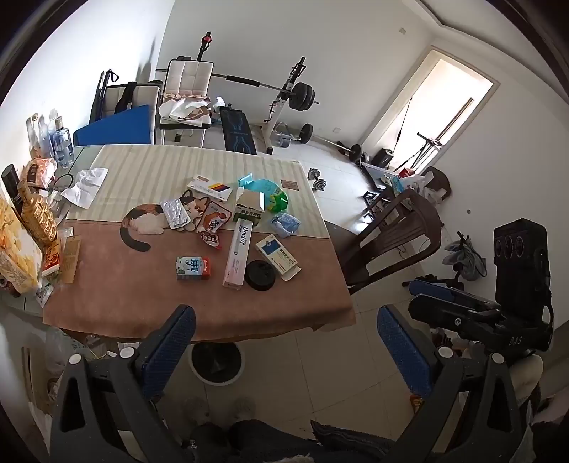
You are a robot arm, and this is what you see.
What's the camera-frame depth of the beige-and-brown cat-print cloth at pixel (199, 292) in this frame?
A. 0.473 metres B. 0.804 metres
A.
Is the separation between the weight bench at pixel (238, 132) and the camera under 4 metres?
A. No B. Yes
B.
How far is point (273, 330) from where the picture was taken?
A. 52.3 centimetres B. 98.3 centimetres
A.
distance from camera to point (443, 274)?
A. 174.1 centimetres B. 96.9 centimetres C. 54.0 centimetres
A.
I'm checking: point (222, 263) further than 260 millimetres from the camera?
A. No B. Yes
B.
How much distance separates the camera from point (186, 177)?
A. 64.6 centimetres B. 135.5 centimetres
A.
